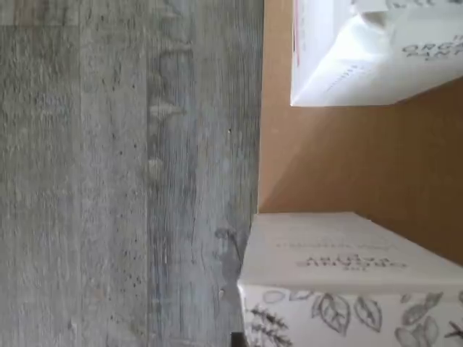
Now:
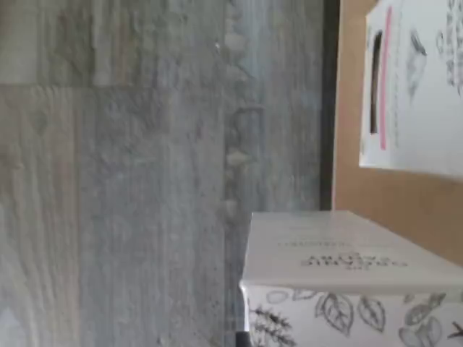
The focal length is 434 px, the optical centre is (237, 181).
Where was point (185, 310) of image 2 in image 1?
[101, 290]
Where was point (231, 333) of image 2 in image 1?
[155, 317]
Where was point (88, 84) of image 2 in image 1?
out of view
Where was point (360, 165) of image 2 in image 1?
[292, 103]
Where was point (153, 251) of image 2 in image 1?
[62, 220]
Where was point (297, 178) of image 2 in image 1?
[234, 134]
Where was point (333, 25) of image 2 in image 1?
out of view
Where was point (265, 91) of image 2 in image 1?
[195, 29]
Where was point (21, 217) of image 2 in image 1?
out of view
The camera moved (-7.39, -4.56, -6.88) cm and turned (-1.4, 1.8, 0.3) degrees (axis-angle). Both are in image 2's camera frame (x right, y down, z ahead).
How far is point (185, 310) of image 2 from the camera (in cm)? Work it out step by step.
Match in image 1: (101, 290)
Lens distortion: small
Without the rotation = (101, 290) rotated by (1.4, -1.8, -0.3) degrees = (87, 281)
Parallax in x = 87 - 185 = -98 px
Pixels from centre = 87 - 237 = -150 px
Depth = (focal length * move right - pixels from centre * move ahead) / parallax = (434 * (-7.39) - (-150) * (-6.88)) / (-98) = (-3207.26 - 1032) / (-98) = -4239.26 / (-98) = 43.3 cm
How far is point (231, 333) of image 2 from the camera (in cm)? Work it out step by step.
Match in image 1: (155, 317)
Lens distortion: small
Without the rotation = (155, 317) rotated by (1.4, -1.8, -0.3) degrees = (142, 307)
Parallax in x = 142 - 231 = -89 px
Pixels from centre = 142 - 237 = -95 px
Depth = (focal length * move right - pixels from centre * move ahead) / parallax = (434 * (-7.39) - (-95) * (-6.88)) / (-89) = (-3207.26 - 653.6) / (-89) = -3860.86 / (-89) = 43.4 cm
